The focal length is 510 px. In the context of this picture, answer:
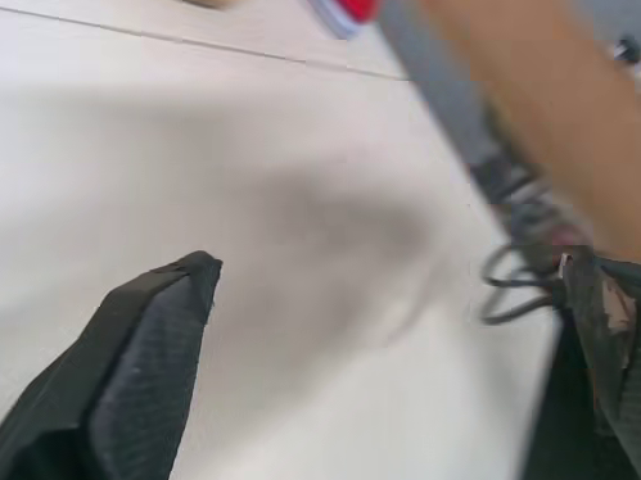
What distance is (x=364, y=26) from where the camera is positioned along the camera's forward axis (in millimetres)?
545

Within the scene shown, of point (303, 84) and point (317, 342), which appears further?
point (303, 84)

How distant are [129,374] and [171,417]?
0.67 inches

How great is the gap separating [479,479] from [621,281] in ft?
1.00

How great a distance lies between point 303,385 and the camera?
0.822ft

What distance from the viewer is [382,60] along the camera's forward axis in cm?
56.2

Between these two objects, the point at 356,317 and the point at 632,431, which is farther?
the point at 356,317

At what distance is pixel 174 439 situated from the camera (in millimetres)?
80

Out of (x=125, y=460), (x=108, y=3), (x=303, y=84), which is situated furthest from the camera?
(x=303, y=84)

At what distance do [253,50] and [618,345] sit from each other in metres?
0.33

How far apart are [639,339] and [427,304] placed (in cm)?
31.9

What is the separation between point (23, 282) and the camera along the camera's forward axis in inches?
6.84

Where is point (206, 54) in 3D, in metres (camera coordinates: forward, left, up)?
(0.309, 0.070, 0.113)

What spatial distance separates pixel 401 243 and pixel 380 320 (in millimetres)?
90

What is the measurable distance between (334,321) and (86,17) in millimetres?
204

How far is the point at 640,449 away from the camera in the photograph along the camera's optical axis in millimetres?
74

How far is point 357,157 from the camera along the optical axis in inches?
16.16

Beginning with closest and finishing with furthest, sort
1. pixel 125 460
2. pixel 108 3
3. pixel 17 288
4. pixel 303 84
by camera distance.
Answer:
pixel 125 460 → pixel 17 288 → pixel 108 3 → pixel 303 84

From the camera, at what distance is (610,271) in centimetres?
8.1

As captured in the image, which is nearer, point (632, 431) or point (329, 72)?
point (632, 431)

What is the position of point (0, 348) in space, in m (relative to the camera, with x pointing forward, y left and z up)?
(0.160, 0.098, -0.033)

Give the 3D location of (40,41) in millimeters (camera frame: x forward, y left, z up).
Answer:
(224, 123, 87)

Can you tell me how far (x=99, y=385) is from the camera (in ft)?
0.20
